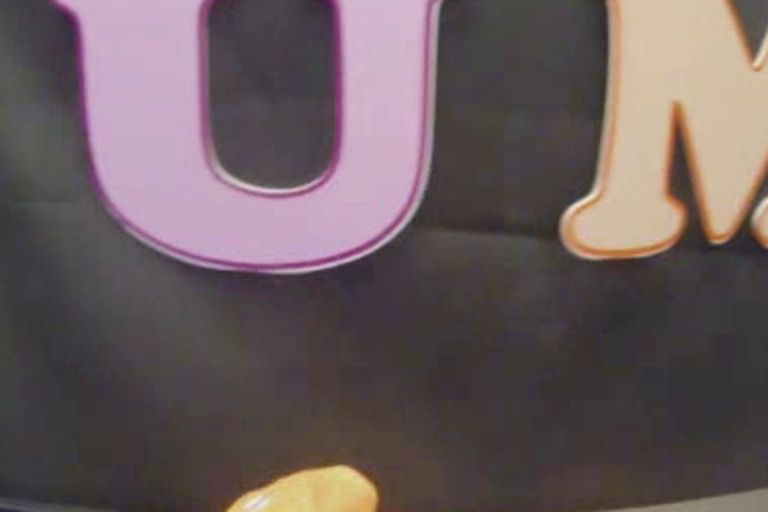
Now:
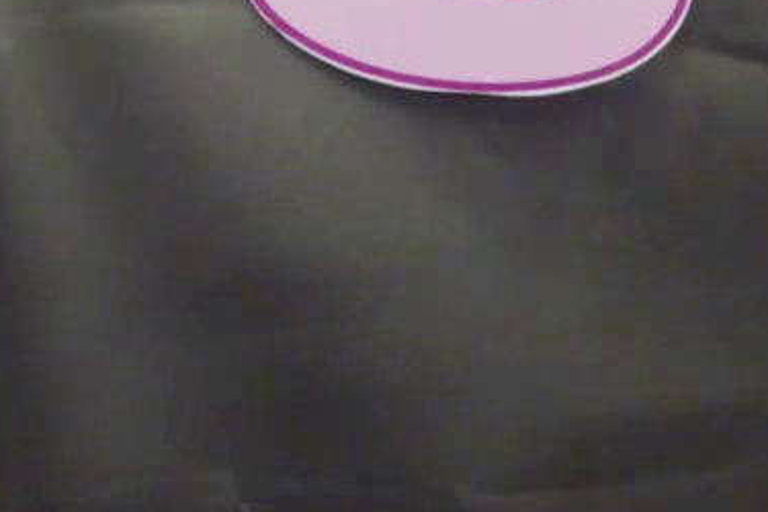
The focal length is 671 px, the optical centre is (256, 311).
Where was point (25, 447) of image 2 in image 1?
out of view
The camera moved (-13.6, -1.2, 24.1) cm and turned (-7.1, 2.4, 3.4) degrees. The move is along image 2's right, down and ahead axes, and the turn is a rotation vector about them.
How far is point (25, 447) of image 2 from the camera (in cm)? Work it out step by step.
In image 1: out of view, so can't triangulate
Depth ≈ 33.7 cm
